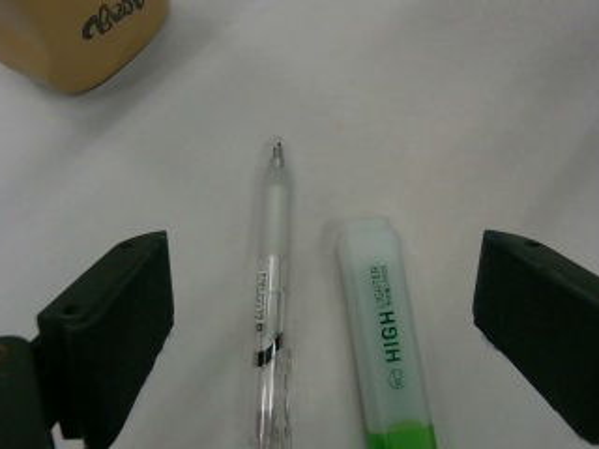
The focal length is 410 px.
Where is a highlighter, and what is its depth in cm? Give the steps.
Location: (388, 328)
Edges: (352, 340), (415, 331)
Size in pixels = sqrt((415 - 352)^2 + (340 - 331)^2) = 64 px
Physical size: about 2.4 cm
Depth = focal length * physical size / size in pixels = 410 * 2.4 / 64 = 15.4 cm
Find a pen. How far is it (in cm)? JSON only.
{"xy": [270, 281], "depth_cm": 16.2}
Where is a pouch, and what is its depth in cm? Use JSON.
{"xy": [68, 36], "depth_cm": 15.5}
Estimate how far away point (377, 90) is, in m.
0.198
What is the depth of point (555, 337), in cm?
7.6
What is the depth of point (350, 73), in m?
0.200
